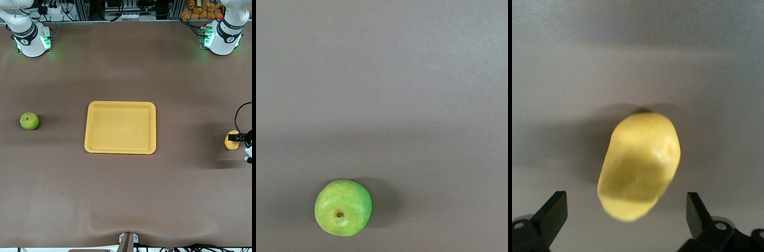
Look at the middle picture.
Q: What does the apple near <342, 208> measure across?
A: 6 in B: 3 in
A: B
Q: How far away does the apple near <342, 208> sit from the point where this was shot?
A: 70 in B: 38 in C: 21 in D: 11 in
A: C
